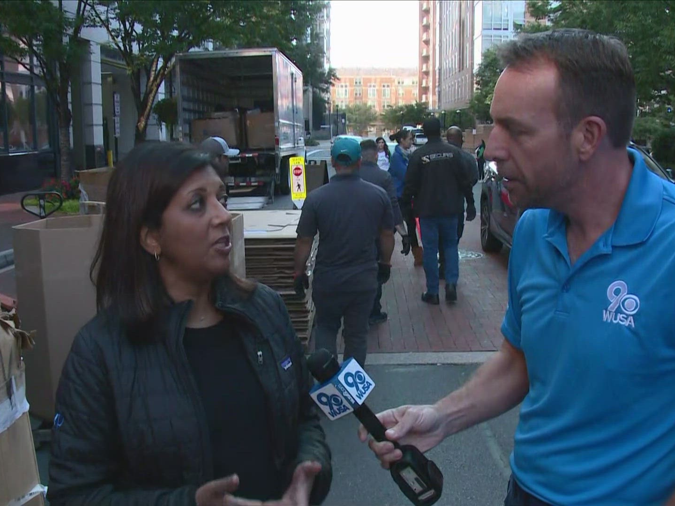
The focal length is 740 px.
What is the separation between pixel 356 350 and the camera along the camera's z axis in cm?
542

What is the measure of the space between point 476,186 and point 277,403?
24.5 meters

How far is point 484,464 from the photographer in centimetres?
446

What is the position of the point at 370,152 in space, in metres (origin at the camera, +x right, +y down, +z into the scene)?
(0.37, -1.15, 8.47)

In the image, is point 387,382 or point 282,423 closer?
point 282,423

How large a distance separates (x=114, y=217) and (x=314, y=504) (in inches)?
37.7

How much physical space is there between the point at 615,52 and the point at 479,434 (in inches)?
143

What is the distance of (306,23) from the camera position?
27.9 meters

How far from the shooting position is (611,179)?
5.76 ft

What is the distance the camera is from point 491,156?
5.98 ft

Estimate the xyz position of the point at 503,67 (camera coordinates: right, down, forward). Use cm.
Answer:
(41, -46, 184)

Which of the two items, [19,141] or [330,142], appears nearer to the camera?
[19,141]

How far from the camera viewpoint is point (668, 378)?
160cm

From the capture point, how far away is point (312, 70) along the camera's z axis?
46.1m

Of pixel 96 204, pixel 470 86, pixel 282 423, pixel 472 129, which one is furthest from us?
pixel 470 86

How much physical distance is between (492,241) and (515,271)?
971cm

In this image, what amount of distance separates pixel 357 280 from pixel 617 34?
55.2 feet

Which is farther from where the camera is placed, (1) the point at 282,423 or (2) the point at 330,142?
(2) the point at 330,142

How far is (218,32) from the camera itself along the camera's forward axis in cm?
1442

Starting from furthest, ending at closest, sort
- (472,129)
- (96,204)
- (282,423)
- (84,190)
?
(472,129), (84,190), (96,204), (282,423)

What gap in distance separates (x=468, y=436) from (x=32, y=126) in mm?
18233

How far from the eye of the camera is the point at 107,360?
1823mm

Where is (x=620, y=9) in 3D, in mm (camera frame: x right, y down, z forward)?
(7278, -6276, 18959)
